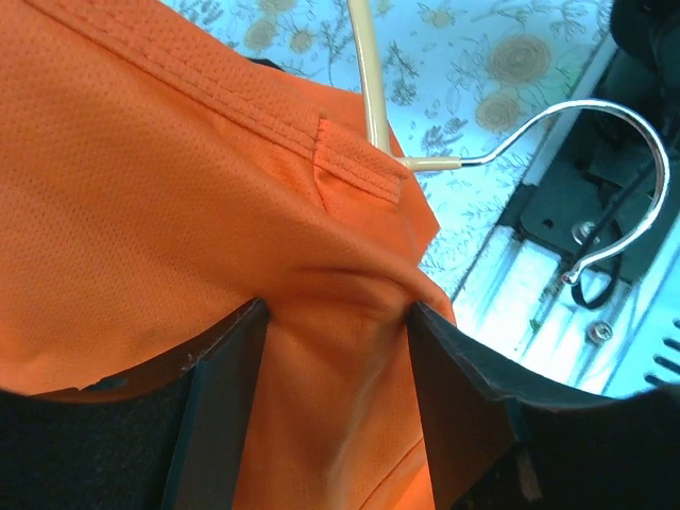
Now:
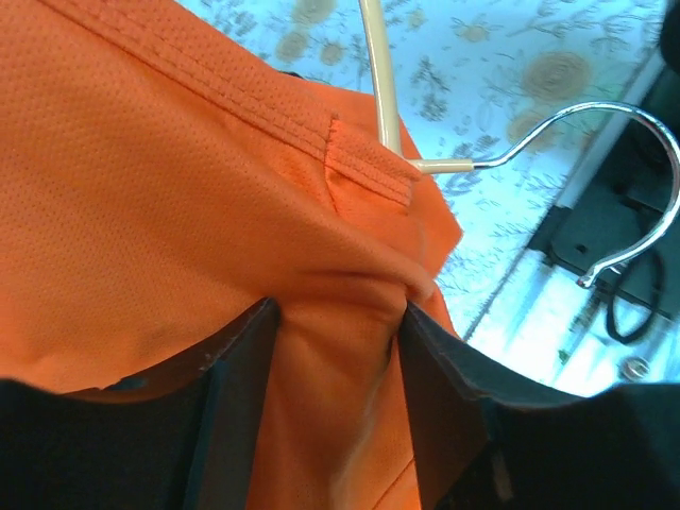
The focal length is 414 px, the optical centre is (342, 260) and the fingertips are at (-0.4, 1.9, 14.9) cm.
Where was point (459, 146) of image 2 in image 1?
[430, 129]
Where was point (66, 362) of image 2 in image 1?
[57, 361]
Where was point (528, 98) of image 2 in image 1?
[494, 81]
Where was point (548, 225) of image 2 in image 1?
[516, 202]
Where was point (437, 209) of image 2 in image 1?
[419, 203]
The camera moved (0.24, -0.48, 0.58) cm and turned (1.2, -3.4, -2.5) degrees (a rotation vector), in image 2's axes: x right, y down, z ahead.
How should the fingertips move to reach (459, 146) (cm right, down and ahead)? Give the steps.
Match in image 1: (430, 129)
Lens distortion: small
With the camera's turn undone = (430, 129) rotated by (-1.2, 3.4, 2.5) degrees = (461, 141)
Shift in y = 141 - 146 = -5 px, too small to triangulate
Depth by eye ≈ 27.0 cm
Right of the camera = (x - centre x) * depth / focal length = (459 - 342) * 27.0 / 414 = 7.6 cm
Down from the camera = (y - centre y) * depth / focal length = (146 - 260) * 27.0 / 414 = -7.4 cm
From the fingertips = (right, down, depth) - fingertips = (7.6, -7.4, 27.0) - (-0.4, 1.9, 14.9) = (8.0, -9.3, 12.1) cm
Between the fingers? no
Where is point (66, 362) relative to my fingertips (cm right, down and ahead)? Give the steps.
Match in image 1: (57, 361)
Lens distortion: small
With the camera's turn undone = (57, 361) rotated by (-1.2, 3.4, 2.5) degrees = (86, 355)
Shift in x = 86 - 66 = 20 px
Pixels from centre = 86 - 342 = -256 px
Depth = (focal length * move right - pixels from centre * move ahead) / shift = (414 * 0.24 - (-256) * 0.58) / 20 = (99.36 - (-148.48)) / 20 = 247.84 / 20 = 12.4 cm
Right of the camera = (x - centre x) * depth / focal length = (66 - 342) * 12.4 / 414 = -8.3 cm
Down from the camera = (y - centre y) * depth / focal length = (362 - 260) * 12.4 / 414 = 3.1 cm
From the fingertips = (right, down, depth) - fingertips = (-8.3, 3.1, 12.4) - (-0.4, 1.9, 14.9) = (-7.9, 1.2, -2.5) cm
Between the fingers? no
